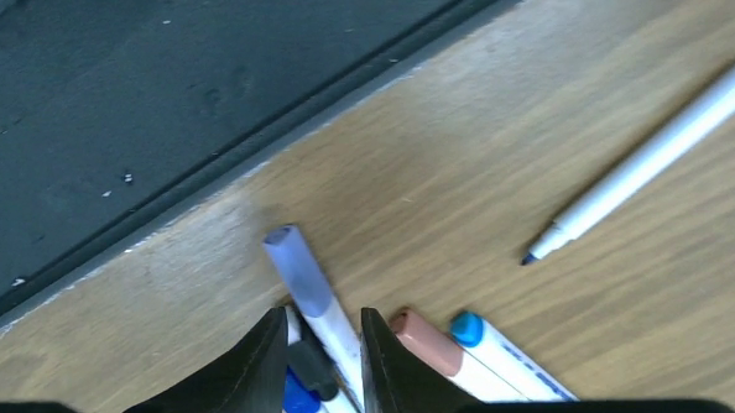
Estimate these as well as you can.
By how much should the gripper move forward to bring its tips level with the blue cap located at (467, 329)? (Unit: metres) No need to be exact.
0.01 metres
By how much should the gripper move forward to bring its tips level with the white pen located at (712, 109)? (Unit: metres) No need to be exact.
0.04 metres
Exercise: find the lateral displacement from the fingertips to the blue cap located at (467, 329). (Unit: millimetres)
right: 51 millimetres
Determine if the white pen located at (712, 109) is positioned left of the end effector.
no
